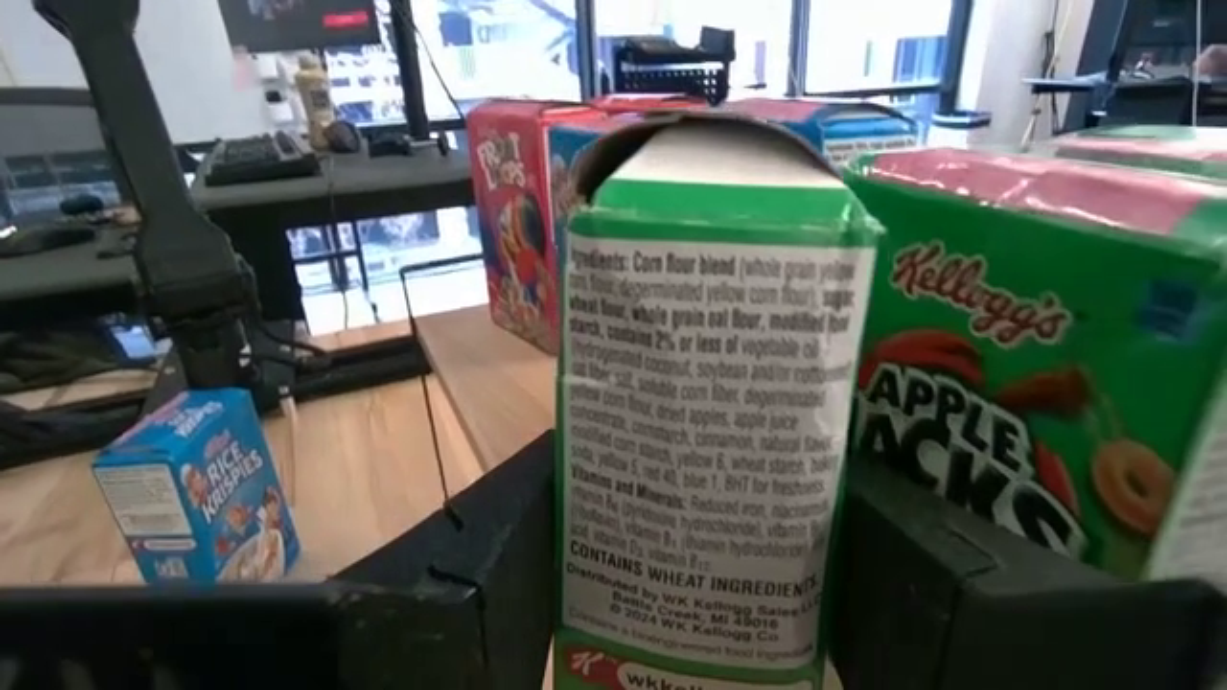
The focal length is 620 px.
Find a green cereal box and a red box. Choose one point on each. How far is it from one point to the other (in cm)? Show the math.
Green cereal box: at (721, 236), depth ≈ 6.8 cm
Red box: at (509, 123), depth ≈ 30.5 cm
Offset in the image plane ≈ 11.9 cm
Depth offset = 30.5 - 6.8 = 23.7 cm
Straight-line distance = √(offset in the image plane² + depth offset²) = √(11.9² + 23.7²) = 26.5 cm
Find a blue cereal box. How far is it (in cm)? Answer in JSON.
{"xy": [185, 472], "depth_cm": 31.4}
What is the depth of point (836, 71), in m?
4.348
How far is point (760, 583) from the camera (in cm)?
7.5
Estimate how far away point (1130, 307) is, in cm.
7.6
